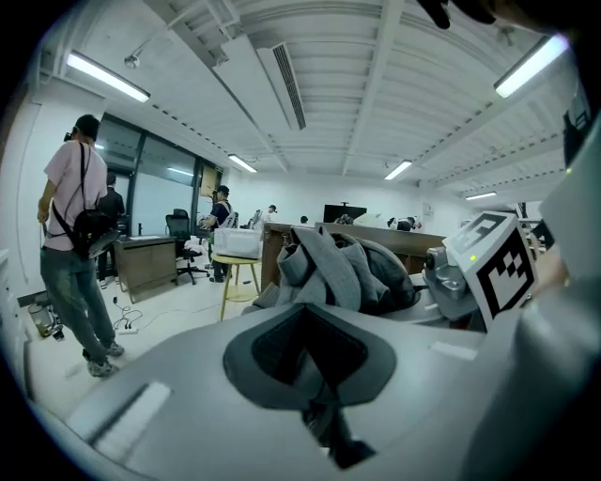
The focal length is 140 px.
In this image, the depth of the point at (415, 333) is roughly 5.3cm.
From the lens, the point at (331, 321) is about 7.2cm away.
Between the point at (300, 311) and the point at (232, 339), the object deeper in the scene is the point at (300, 311).
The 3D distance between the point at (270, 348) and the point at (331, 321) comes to 3.8cm.
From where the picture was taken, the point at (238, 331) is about 6.0cm away.
